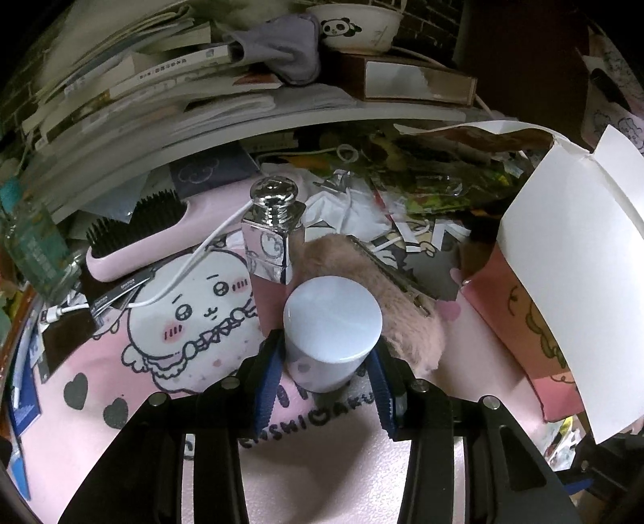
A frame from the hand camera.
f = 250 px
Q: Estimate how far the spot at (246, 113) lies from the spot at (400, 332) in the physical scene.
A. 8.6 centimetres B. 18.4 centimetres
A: B
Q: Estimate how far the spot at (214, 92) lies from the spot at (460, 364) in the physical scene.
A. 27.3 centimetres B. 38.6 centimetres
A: A
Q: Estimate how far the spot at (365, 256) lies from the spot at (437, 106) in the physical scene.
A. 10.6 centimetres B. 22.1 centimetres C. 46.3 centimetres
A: B
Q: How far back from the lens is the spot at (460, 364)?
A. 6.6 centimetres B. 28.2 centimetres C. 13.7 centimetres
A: C
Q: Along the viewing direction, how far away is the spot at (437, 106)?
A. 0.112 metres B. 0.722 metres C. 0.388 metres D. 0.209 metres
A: D
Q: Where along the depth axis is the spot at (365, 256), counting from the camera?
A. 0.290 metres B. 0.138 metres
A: B
